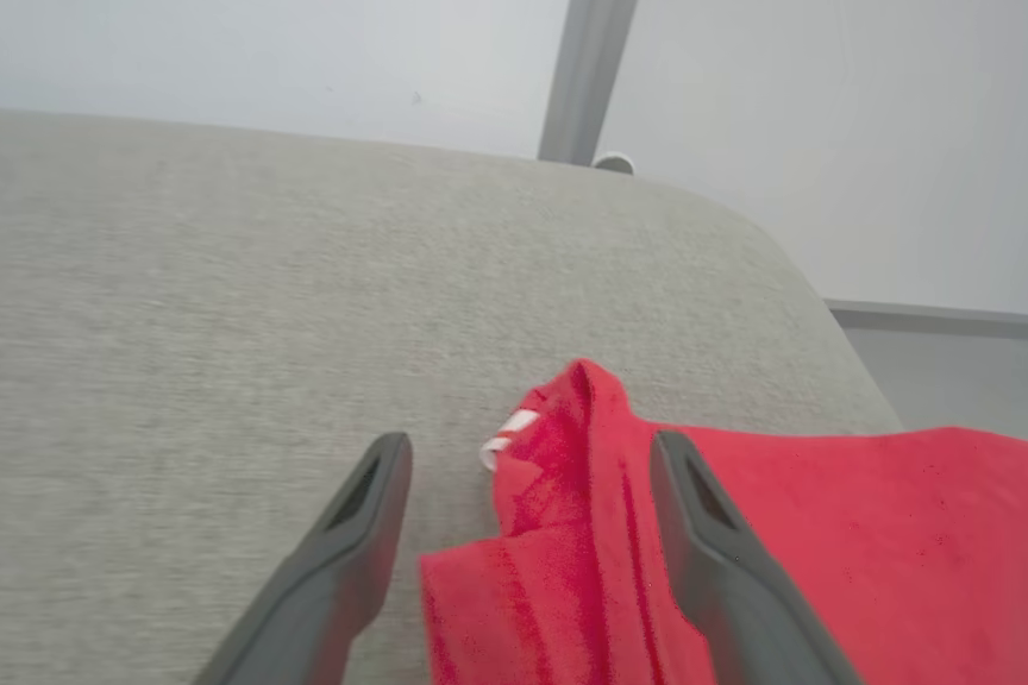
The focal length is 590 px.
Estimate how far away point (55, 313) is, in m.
0.188
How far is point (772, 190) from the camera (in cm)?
66.6
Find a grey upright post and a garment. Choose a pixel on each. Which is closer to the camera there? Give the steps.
Grey upright post: at (594, 39), depth ≈ 44.5 cm
Garment: at (885, 586), depth ≈ 16.2 cm
Compare the depths: 16.2 < 44.5
Answer: garment
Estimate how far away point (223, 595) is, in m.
0.143
